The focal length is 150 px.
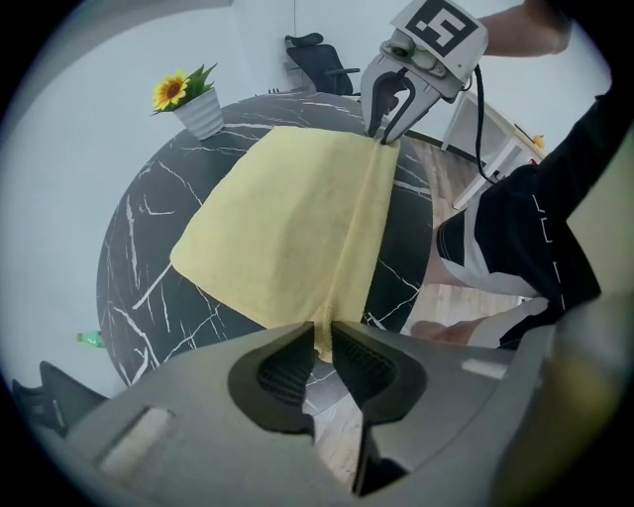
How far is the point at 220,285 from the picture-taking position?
126mm

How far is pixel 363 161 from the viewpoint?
6.63 inches

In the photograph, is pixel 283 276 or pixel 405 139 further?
pixel 405 139

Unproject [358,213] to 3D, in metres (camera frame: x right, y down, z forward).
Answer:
(0.039, -0.037, 0.148)

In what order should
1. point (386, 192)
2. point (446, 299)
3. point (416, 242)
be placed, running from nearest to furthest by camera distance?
point (416, 242)
point (386, 192)
point (446, 299)

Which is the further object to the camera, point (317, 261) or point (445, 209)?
point (445, 209)

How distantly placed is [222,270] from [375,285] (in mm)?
144

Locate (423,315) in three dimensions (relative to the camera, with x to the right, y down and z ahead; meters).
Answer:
(0.582, 0.369, 0.704)

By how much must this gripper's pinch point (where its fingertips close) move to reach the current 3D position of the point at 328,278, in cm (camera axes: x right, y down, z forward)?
(0.0, -2.8, 2.2)

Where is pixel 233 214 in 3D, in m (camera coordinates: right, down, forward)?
(-0.099, -0.041, 0.155)

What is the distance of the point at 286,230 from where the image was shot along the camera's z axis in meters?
0.147

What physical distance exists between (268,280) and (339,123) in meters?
0.279

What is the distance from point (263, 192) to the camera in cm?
16.1

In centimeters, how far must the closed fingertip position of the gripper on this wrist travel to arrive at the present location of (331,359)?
4.2

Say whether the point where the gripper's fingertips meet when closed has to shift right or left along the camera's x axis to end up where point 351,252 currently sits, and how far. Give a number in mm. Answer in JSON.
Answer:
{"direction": "right", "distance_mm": 21}

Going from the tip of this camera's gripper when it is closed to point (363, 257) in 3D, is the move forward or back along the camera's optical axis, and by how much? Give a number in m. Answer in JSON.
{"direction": "forward", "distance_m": 0.026}

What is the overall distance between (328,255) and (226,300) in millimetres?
104

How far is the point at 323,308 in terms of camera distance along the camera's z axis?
0.125 metres

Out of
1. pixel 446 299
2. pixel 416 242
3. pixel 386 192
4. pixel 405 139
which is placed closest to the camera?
pixel 416 242

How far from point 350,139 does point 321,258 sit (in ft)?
0.595

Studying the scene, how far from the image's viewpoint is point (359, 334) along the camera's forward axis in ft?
0.275

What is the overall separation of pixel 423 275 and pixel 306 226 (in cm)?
12.0

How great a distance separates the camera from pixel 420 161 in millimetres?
172

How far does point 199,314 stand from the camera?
11.7 cm

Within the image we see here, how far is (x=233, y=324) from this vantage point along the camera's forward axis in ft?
0.372

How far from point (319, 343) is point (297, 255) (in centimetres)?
8.0

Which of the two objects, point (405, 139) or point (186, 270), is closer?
point (186, 270)
